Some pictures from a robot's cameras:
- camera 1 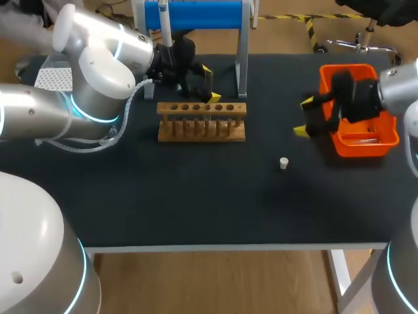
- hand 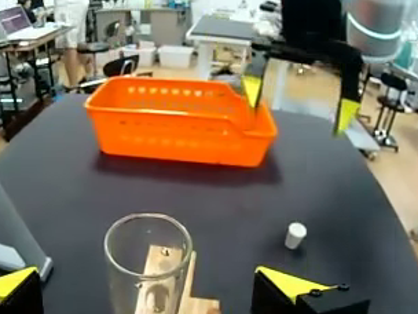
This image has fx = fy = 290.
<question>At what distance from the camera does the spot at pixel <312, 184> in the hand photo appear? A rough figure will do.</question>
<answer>approximately 45cm</answer>
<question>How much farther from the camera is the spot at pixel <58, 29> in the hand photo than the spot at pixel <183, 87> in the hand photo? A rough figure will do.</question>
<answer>approximately 129cm</answer>
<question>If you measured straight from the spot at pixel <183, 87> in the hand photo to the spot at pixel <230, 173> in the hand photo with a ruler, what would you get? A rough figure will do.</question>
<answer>approximately 19cm</answer>
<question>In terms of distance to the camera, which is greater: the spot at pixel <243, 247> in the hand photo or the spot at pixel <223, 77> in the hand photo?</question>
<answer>the spot at pixel <223, 77> in the hand photo</answer>
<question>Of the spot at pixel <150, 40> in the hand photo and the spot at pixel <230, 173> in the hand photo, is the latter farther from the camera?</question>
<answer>no</answer>
